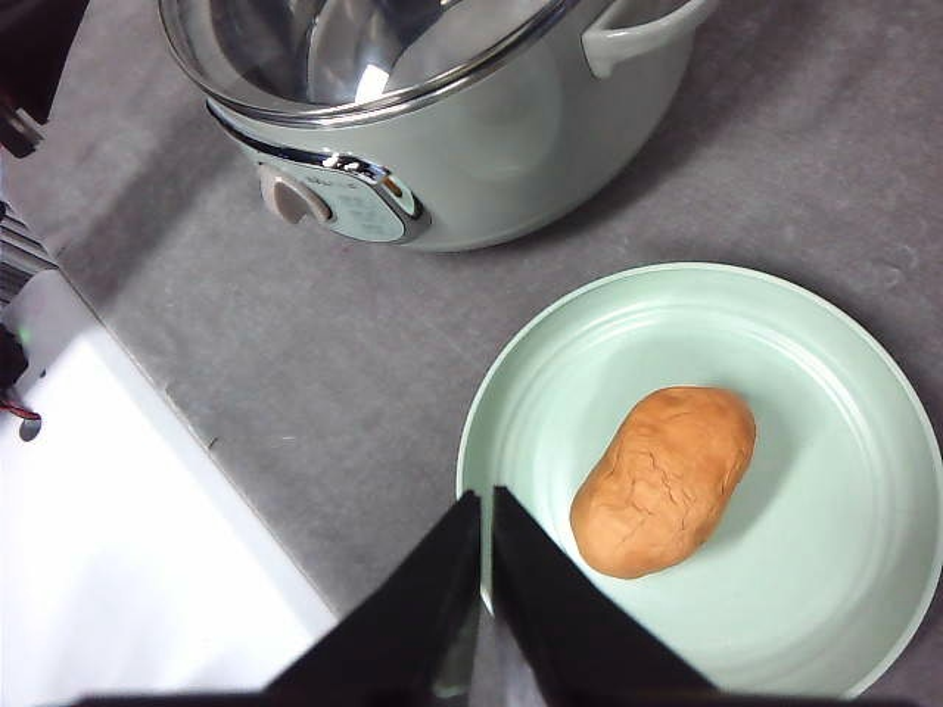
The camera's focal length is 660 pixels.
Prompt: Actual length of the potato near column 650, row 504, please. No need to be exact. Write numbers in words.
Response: Eighty-eight millimetres

